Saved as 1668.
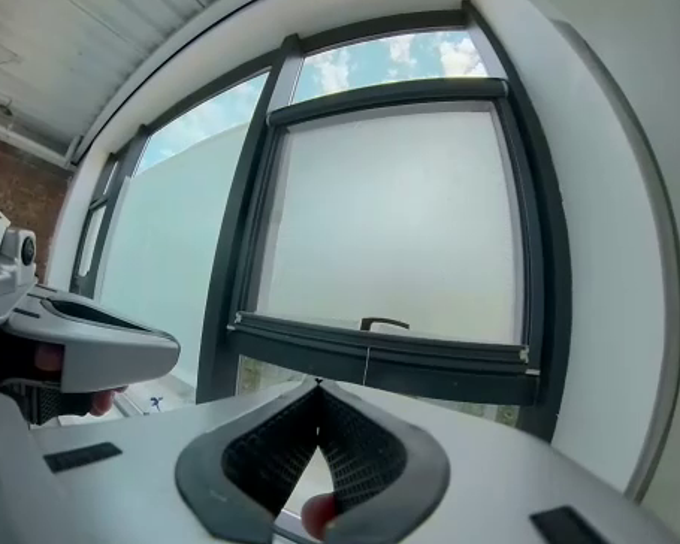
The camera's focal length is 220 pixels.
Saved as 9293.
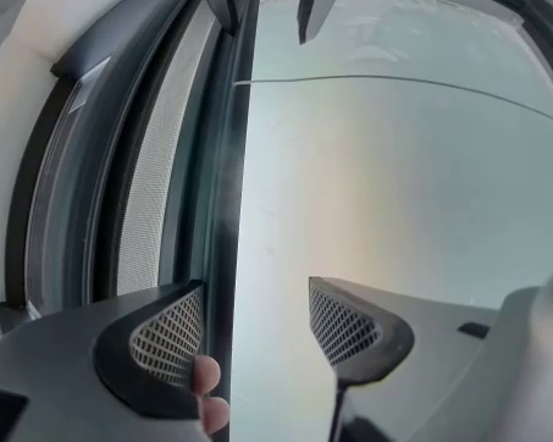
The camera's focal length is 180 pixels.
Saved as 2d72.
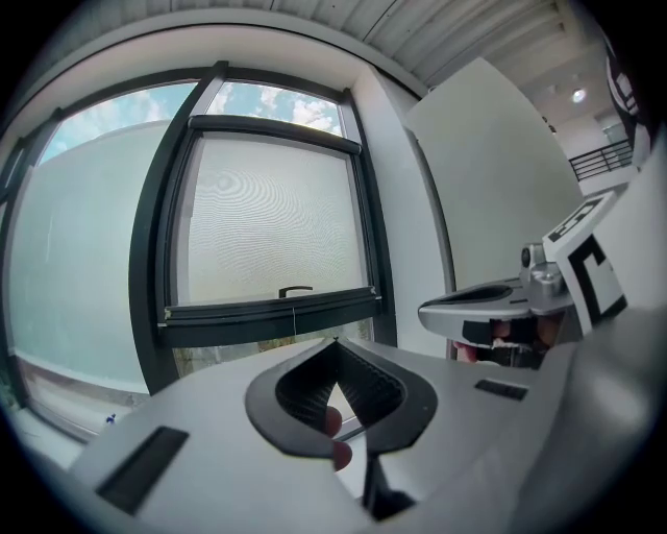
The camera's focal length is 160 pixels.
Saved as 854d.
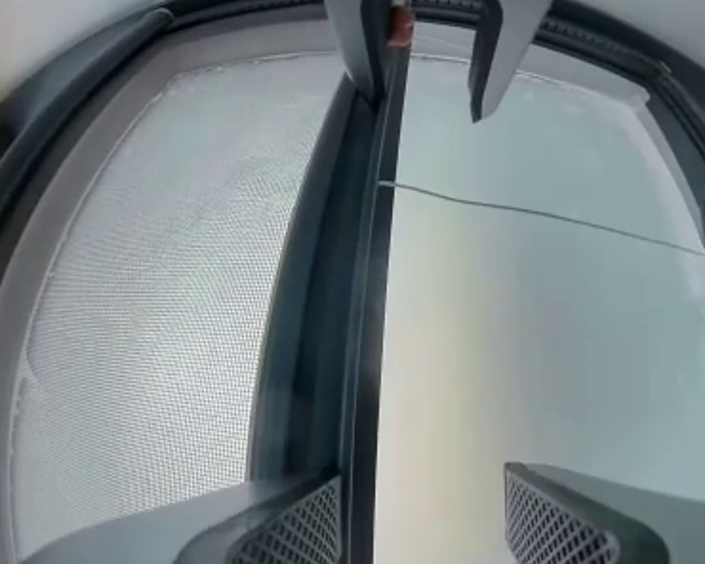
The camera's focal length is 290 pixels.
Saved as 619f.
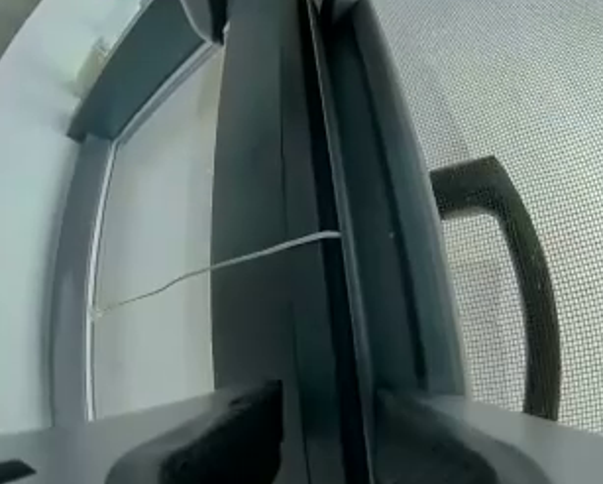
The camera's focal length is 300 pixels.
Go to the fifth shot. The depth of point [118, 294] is 20.7 in.
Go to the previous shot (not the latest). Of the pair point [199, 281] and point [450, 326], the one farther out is point [199, 281].
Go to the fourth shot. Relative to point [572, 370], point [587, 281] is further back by 1.1 in.
